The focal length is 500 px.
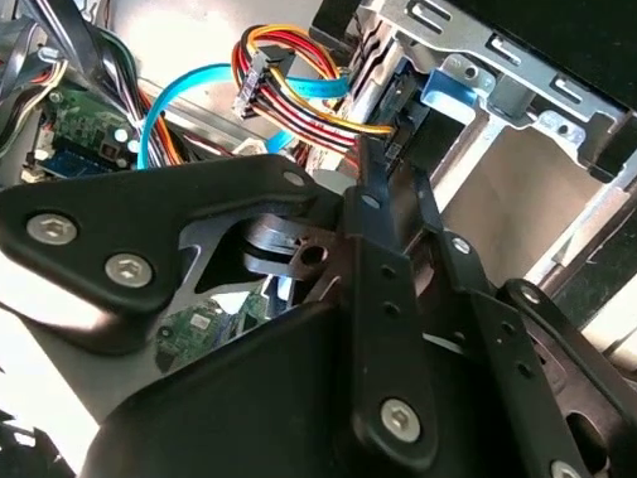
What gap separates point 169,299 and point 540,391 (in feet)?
0.197

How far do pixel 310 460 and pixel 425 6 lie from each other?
0.110 meters

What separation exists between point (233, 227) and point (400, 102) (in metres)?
0.077

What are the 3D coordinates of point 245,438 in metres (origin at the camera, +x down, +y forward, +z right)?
(0.024, 0.062, -0.009)

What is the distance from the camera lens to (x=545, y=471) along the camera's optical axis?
0.214 feet

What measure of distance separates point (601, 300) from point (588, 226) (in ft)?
0.089

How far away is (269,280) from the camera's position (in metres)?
0.115

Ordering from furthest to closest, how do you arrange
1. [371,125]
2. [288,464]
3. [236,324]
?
[236,324] → [371,125] → [288,464]

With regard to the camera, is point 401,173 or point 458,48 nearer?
point 458,48

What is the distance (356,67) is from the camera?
0.717 ft

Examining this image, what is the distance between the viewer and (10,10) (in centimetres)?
27.9

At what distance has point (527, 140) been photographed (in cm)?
24.7

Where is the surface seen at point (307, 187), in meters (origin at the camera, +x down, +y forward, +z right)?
(-0.012, 0.112, -0.002)

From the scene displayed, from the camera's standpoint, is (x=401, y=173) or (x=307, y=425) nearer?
(x=307, y=425)

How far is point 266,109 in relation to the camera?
0.517 feet

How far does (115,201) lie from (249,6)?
24.0 centimetres

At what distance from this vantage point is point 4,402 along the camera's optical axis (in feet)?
0.273

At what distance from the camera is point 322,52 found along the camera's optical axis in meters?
0.188

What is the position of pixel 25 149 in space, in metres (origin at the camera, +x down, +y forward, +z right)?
(-0.058, 0.327, -0.188)

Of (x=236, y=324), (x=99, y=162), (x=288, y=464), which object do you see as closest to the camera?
(x=288, y=464)

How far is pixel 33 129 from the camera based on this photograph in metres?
0.316

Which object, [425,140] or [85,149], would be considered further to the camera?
[85,149]

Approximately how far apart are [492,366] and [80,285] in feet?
0.206
